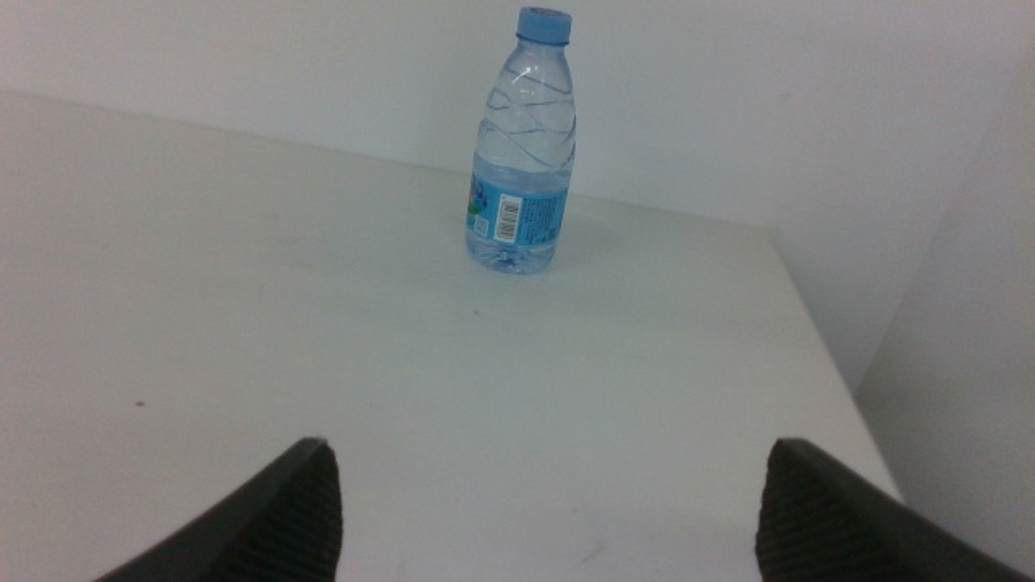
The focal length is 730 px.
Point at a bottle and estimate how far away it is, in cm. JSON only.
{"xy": [526, 130], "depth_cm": 44.6}
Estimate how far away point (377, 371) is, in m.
0.39
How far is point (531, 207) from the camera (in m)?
0.47
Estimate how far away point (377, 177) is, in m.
0.60
